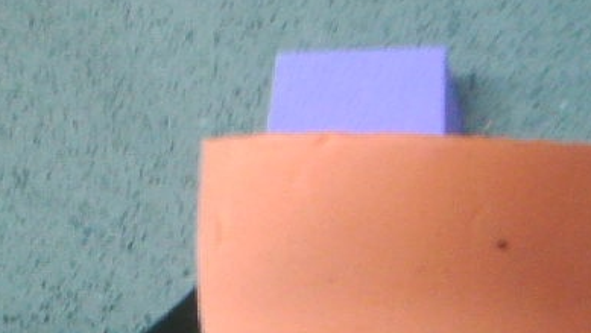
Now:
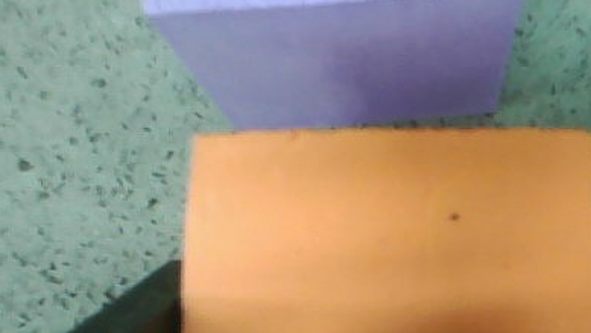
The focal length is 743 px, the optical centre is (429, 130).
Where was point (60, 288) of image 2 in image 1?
out of view
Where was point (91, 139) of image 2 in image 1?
hidden
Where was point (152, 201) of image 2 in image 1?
hidden
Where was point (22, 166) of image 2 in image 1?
[184, 277]
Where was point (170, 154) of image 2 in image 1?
hidden
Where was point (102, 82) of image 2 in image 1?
hidden
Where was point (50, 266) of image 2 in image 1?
out of view
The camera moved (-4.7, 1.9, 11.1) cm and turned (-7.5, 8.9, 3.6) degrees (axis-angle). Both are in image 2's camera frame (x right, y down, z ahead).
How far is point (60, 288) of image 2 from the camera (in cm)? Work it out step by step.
Same point in image 1: out of view, so can't triangulate
Depth ≈ 16.3 cm
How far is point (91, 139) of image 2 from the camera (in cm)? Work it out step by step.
Same point in image 1: hidden, so can't triangulate
Depth ≈ 17.3 cm
